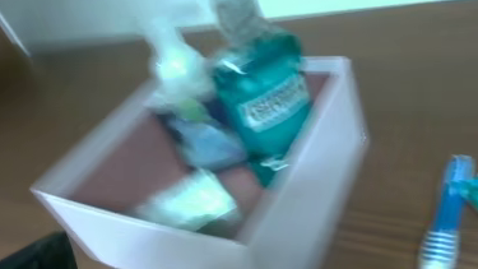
- Which object has less sideways clearance from the picture's left border, the toothbrush located at <440, 245> or the teal bottle located at <259, 78>?
- the teal bottle
- Pushing the teal bottle located at <259, 78> in a straight line until it touches the toothbrush located at <440, 245>: which way does the teal bottle located at <259, 78> travel in the camera's view, right or left?
- right
